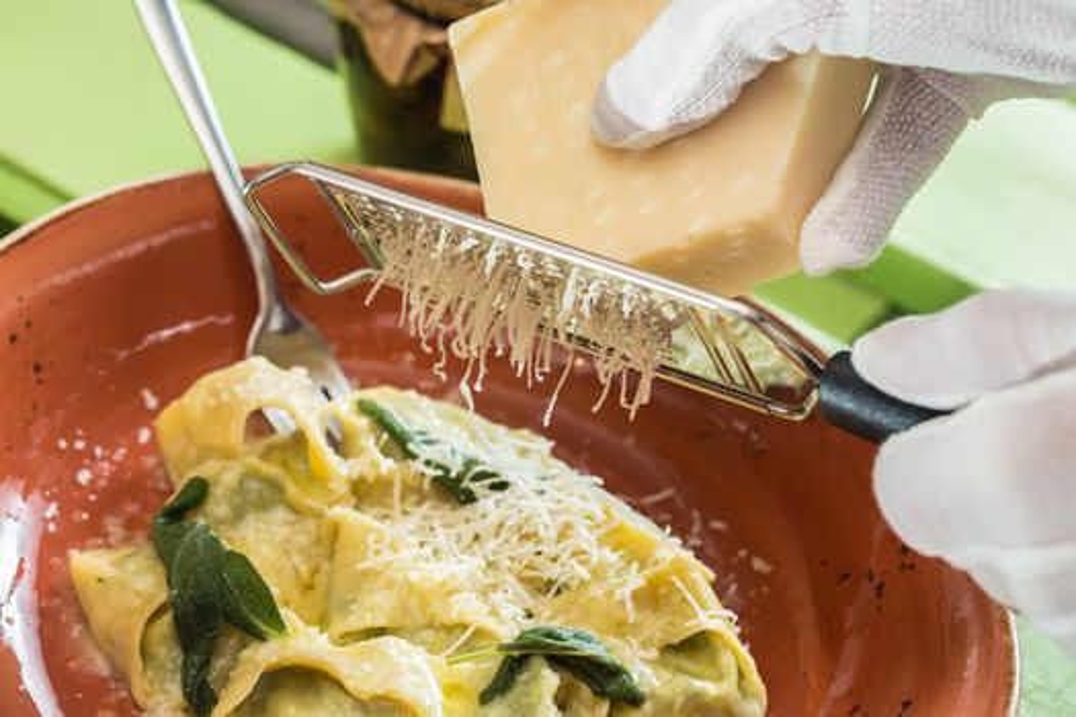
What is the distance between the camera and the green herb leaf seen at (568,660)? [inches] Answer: About 24.9 inches from the camera.
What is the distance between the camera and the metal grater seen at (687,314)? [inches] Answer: About 24.3 inches from the camera.
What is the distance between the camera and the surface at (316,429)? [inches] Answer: About 27.5 inches from the camera.
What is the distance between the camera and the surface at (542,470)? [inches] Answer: About 27.7 inches from the camera.
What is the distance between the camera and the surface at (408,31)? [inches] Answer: About 31.9 inches from the camera.
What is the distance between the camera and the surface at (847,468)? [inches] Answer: About 27.9 inches from the camera.
